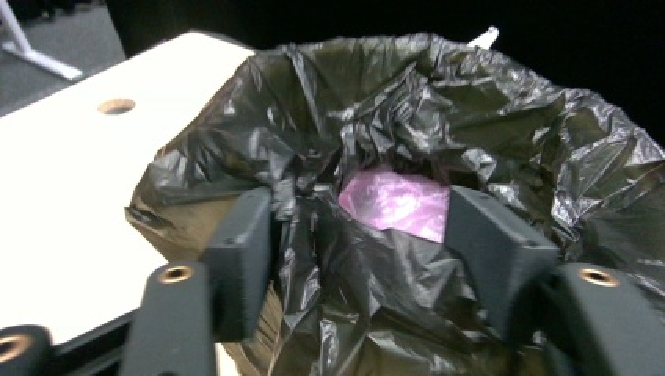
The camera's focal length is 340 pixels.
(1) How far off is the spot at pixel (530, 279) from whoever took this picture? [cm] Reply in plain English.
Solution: The depth is 7.2 cm.
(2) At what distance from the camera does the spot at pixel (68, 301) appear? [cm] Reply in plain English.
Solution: Looks like 28.9 cm.
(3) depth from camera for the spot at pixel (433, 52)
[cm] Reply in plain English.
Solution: 24.0 cm from the camera.
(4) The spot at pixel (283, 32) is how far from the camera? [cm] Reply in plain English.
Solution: 162.0 cm or so.
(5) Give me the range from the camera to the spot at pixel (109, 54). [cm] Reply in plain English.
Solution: Somewhere near 185.8 cm.
